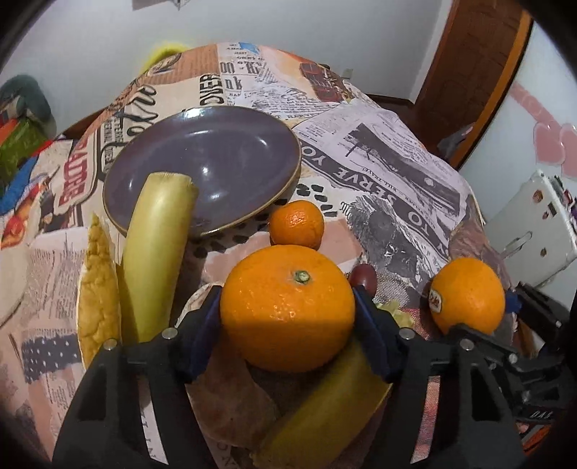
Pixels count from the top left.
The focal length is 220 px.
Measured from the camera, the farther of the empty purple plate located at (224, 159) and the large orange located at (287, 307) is the empty purple plate.
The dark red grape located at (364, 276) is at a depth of 13 cm.
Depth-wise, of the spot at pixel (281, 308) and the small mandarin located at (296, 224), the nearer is the spot at pixel (281, 308).
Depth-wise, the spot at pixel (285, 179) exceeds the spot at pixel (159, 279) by 7 cm.
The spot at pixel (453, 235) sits 20 cm from the camera.
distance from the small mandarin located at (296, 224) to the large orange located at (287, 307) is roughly 6 cm
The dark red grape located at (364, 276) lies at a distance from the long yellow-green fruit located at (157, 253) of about 12 cm.
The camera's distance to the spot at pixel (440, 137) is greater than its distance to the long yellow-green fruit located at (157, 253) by 145 cm.
